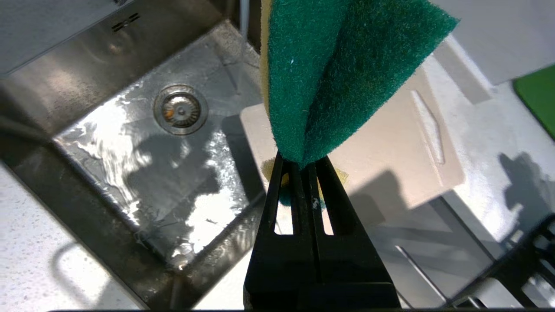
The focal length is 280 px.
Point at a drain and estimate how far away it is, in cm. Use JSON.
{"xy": [180, 103], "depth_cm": 62.2}
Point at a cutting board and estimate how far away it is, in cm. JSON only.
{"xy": [396, 158], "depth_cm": 52.5}
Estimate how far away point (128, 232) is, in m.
0.53
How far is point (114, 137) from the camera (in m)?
0.58
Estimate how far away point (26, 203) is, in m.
0.35
